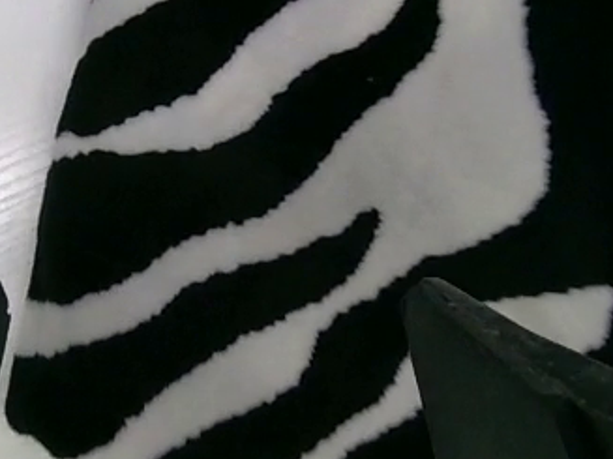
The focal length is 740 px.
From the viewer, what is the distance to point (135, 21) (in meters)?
0.24

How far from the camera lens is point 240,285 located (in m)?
0.26

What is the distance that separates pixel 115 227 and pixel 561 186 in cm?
16.8

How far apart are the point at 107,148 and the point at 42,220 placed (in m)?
0.03

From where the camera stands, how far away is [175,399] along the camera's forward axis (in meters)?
0.26

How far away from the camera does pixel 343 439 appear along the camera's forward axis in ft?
0.91

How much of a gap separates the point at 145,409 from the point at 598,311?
17.9 centimetres

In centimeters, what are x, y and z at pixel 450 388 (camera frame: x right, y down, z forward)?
(2.4, 2.7, 12.7)

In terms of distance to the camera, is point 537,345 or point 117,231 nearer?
point 537,345

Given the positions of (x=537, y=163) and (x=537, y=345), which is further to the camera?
(x=537, y=163)

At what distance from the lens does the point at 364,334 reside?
10.78 inches

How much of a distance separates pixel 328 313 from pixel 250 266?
0.03 metres

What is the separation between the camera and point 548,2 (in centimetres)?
28.8

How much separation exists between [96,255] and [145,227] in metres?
0.02

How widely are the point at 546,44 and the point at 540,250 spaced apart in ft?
0.26

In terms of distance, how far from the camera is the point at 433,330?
0.450ft

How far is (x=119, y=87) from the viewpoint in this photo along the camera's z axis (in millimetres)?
241

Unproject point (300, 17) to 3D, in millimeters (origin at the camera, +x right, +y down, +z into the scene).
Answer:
(-2, -75, 259)

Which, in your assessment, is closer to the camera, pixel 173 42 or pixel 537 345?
pixel 537 345

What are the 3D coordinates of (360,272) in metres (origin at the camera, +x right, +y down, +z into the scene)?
(0.019, 0.016, 0.272)

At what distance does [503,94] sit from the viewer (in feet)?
0.93
